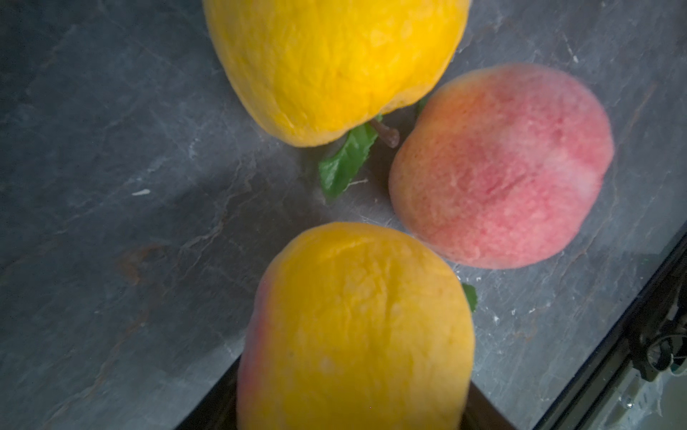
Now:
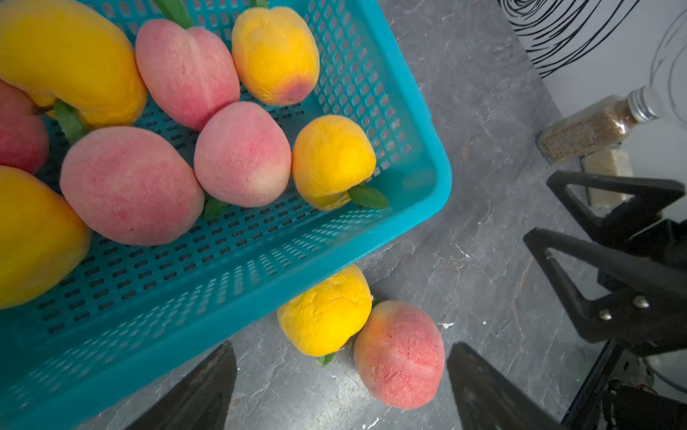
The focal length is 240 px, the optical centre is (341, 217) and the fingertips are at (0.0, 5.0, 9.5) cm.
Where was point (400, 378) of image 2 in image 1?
[531, 191]
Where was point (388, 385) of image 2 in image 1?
[496, 207]
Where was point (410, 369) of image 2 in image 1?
[556, 172]
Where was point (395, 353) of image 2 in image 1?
[521, 135]
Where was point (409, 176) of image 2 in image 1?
out of view
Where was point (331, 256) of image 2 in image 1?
out of view
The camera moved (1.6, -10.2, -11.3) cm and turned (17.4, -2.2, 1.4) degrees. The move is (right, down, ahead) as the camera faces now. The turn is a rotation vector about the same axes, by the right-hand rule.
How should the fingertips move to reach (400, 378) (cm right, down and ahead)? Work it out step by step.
Same point in image 1: (531, 191)
Lens distortion: small
Without the rotation = (531, 191) rotated by (-17.4, 2.2, -1.4) degrees = (549, 260)
Shift in x = 549 − 400 = 149 px
Pixels from centre = 549 − 341 = 208 px
Depth = (focal length × move right − pixels from centre × move ahead) ÷ shift = (240 × 1.6 − 208 × (-11.3)) ÷ 149 = (384 − (-2350.4)) ÷ 149 = 2734.4 ÷ 149 = 18.4 cm
Right of the camera ≈ 4.5 cm
Down from the camera ≈ 11.6 cm
From the fingertips = (right, down, depth) − fingertips = (4.5, 11.6, 18.4) − (0.0, 5.0, 9.5) = (4.5, 6.6, 8.9) cm
Between the fingers? no
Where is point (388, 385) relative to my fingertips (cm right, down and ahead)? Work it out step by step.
Same point in image 1: (496, 207)
Lens distortion: small
Without the rotation = (496, 207) rotated by (-17.4, 2.2, -1.4) degrees = (515, 278)
Shift in x = 515 − 388 = 127 px
Pixels from centre = 515 − 341 = 174 px
Depth = (focal length × move right − pixels from centre × move ahead) ÷ shift = (240 × 1.6 − 174 × (-11.3)) ÷ 127 = (384 − (-1966.2)) ÷ 127 = 2350.2 ÷ 127 = 18.5 cm
Right of the camera ≈ 3.6 cm
Down from the camera ≈ 12.1 cm
From the fingertips = (right, down, depth) − fingertips = (3.6, 12.1, 18.5) − (0.0, 5.0, 9.5) = (3.6, 7.1, 9.0) cm
Between the fingers? no
